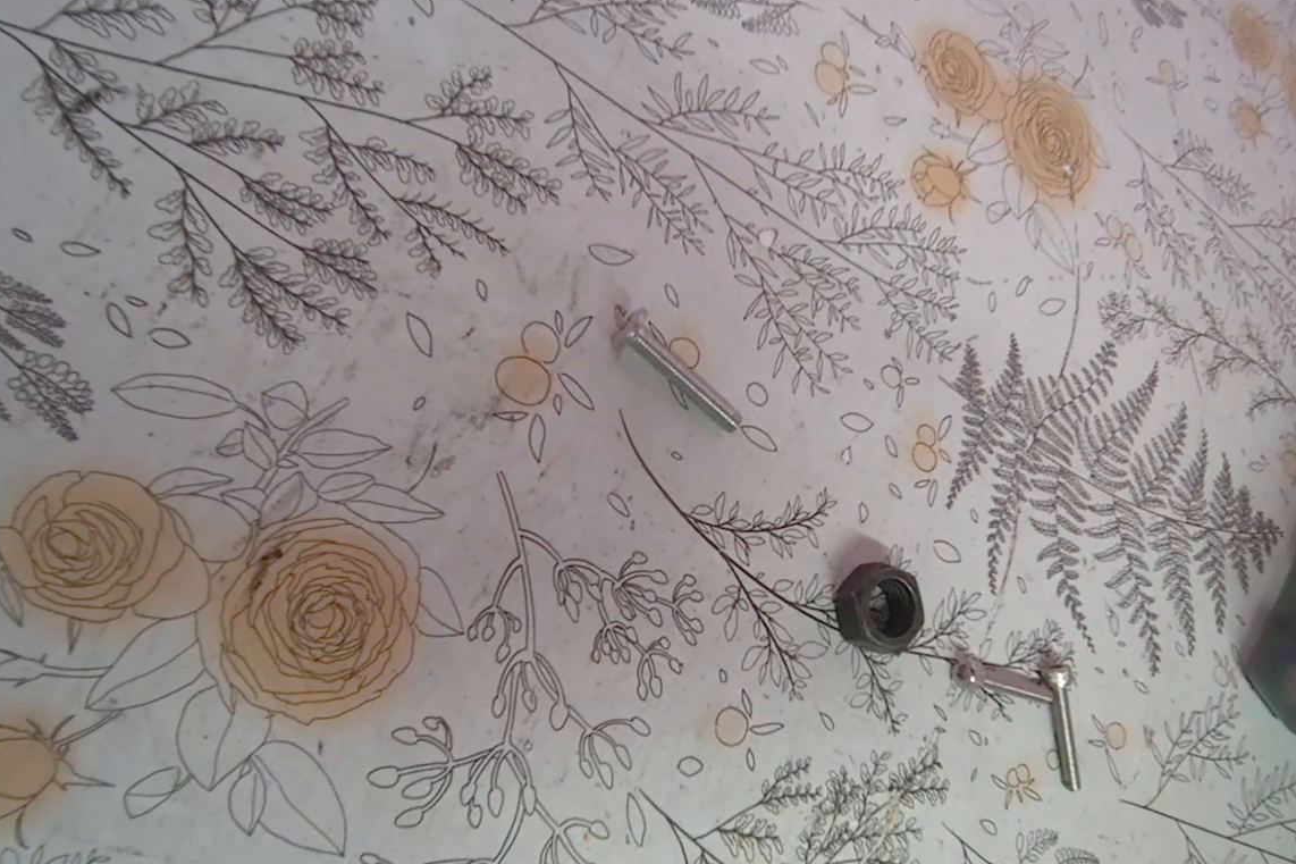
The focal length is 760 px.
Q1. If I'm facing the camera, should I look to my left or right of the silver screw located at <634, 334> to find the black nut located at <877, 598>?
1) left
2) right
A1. 1

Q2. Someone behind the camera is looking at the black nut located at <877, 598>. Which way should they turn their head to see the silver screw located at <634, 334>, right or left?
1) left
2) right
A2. 1

